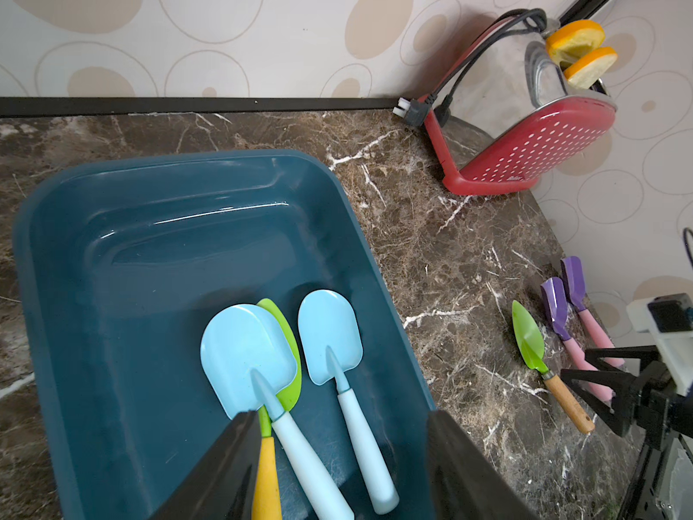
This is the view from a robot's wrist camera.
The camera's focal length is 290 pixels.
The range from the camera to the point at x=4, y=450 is 19.0 cm.
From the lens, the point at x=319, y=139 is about 41.2 cm away.
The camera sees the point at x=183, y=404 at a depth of 24.1 cm.
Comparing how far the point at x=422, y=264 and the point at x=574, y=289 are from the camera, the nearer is the point at x=422, y=264.
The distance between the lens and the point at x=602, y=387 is 37.2 cm.
